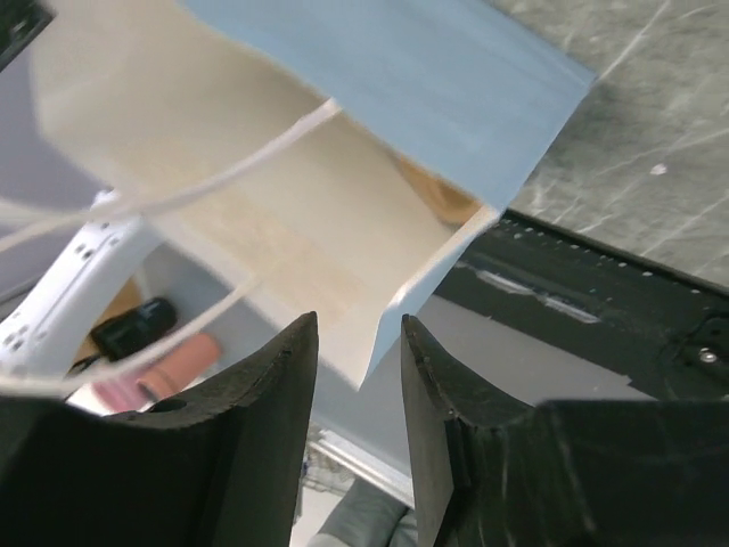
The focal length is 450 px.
What's the z-distance of the spot at pixel column 633, row 243 from the camera?
Answer: Relative to the camera, the spot at pixel column 633, row 243 sits at a depth of 37.4 centimetres.
The spot at pixel column 612, row 139 is how far from the camera?
Answer: Judging by eye, the spot at pixel column 612, row 139 is 34.3 centimetres from the camera.
Does the spot at pixel column 231, row 523 appear deeper in the image than the spot at pixel column 607, row 336? (yes/no)
Answer: No
farther from camera: the spot at pixel column 98, row 150 or the spot at pixel column 165, row 354?
Answer: From the camera's viewpoint, the farther of the spot at pixel column 98, row 150 and the spot at pixel column 165, row 354 is the spot at pixel column 165, row 354.
how far the spot at pixel column 633, row 243 from the spot at pixel column 231, row 523
Answer: distance from the spot at pixel column 633, row 243 to the spot at pixel column 231, row 523 is roughly 39.3 centimetres
The spot at pixel column 597, row 47 is how far from the camera?
Answer: The image puts the spot at pixel column 597, row 47 at a depth of 31.8 centimetres.
How far from the spot at pixel column 98, row 150 is the spot at pixel column 165, row 354?
Answer: The vector from the spot at pixel column 165, row 354 to the spot at pixel column 98, row 150 has a length of 62.8 centimetres.
